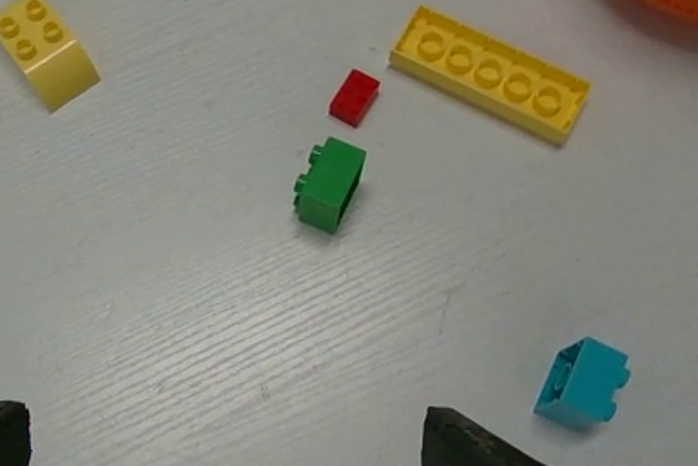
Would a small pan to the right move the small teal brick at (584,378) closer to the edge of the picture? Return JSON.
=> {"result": "no"}
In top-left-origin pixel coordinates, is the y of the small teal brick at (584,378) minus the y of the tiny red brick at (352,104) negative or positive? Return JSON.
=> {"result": "positive"}
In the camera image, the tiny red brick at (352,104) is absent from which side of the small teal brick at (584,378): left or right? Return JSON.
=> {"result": "right"}
